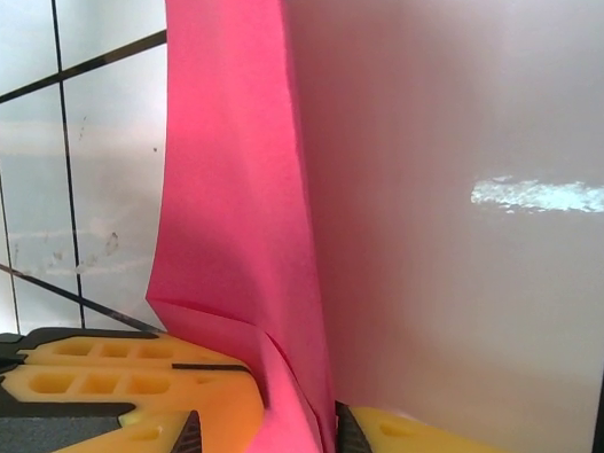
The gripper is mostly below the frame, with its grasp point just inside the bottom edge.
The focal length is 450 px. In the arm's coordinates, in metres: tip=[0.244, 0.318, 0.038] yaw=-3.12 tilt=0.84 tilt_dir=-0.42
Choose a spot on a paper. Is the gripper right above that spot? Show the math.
Paper: pixel (237, 192)
Spot straight below the gripper: (326, 402)
Gap right in the picture ~ -0.029 m
Gap up in the picture ~ 0.050 m
Picture right, in the arm's axes = (cos(yaw), sin(yaw)) = (cos(-3.12), sin(-3.12)) = (-1.000, -0.022)
Picture up, in the arm's axes = (-sin(yaw), cos(yaw)) = (0.022, -1.000)
Move = gap right * picture right + gap up * picture up = -0.029 * (-1.000, -0.022) + 0.050 * (0.022, -1.000) = (0.030, -0.049) m
Target = tip + move = (0.244, 0.318) + (0.030, -0.049) = (0.274, 0.269) m
Distance to move = sqrt(0.030**2 + (-0.049)**2) = 0.057 m
Lined up (within 0.02 m)? 0.057 >= 0.02, so no
